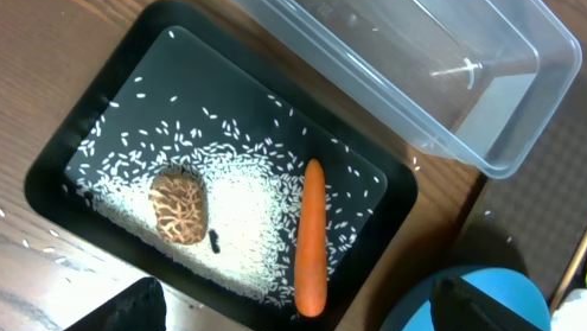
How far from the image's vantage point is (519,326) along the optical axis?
0.217ft

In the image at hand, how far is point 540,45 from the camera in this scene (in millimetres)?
317

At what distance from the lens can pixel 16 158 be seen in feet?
0.988

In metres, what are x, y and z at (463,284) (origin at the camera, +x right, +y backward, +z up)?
(0.038, -0.085, -0.026)

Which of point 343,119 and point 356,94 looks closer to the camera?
point 356,94

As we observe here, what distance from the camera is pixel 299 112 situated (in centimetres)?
34.8

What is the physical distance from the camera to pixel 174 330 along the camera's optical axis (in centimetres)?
34.0

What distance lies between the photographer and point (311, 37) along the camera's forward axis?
26.9cm

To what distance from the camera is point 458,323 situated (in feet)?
0.276

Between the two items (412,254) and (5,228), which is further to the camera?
(412,254)

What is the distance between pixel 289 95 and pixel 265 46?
0.048m

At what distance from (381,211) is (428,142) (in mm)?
83

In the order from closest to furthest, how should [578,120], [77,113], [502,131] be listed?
[77,113], [502,131], [578,120]

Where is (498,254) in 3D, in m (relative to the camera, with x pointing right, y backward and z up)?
(0.221, -0.410, -0.096)

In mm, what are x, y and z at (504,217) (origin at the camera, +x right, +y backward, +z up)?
(226, -408, -56)

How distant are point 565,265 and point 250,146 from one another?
383 millimetres

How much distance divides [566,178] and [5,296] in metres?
0.554

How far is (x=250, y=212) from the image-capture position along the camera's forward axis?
345 millimetres

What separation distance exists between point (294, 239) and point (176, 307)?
0.119 m

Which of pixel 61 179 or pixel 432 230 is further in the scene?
pixel 432 230

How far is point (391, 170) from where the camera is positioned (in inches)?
14.45

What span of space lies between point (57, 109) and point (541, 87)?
0.395m

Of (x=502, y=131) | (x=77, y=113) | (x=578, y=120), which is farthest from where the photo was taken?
(x=578, y=120)
